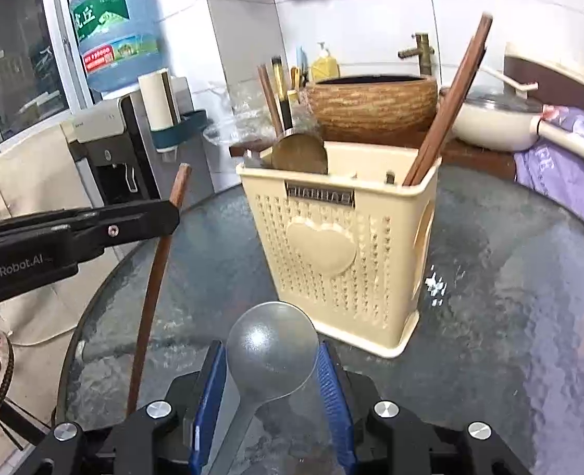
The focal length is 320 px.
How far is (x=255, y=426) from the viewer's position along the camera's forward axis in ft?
0.712

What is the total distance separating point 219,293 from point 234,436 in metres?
0.183

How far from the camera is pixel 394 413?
7.2 centimetres

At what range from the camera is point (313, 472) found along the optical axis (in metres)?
0.179

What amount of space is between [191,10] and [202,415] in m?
1.078

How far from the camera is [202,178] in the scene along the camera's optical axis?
3.608 ft

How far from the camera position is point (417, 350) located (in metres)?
0.256

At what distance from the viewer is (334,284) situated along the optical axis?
25.0 centimetres

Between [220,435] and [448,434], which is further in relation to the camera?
[220,435]

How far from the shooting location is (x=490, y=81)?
2.784 feet

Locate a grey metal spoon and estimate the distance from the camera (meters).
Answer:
[270, 352], 0.125 meters

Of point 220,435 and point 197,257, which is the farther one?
point 197,257

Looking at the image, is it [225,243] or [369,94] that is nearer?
[225,243]

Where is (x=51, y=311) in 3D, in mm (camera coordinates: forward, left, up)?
(897, 864, -248)

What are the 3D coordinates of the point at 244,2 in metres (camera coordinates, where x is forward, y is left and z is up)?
(0.884, 0.145, 0.818)

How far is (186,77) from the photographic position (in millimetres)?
937

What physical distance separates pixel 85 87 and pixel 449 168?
4.006ft

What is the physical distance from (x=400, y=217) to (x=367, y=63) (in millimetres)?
1089
